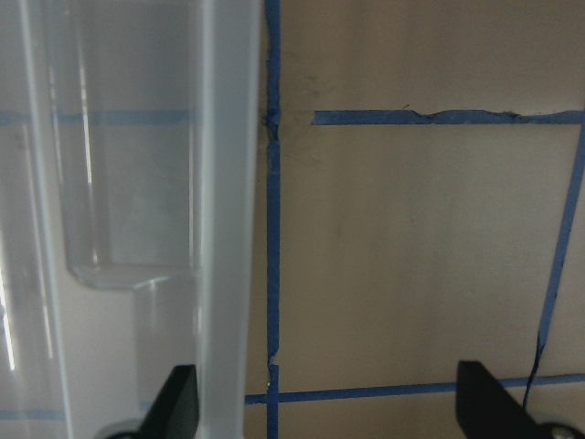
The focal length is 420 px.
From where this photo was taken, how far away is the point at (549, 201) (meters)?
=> 0.338m
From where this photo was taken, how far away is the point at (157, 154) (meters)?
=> 0.299m
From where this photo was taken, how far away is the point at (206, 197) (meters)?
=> 0.311m
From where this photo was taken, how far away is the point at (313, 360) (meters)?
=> 0.362m
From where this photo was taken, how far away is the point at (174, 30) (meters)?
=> 0.276m
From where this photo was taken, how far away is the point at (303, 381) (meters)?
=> 0.367m
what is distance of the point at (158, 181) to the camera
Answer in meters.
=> 0.305m
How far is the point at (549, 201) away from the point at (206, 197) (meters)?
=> 0.271m
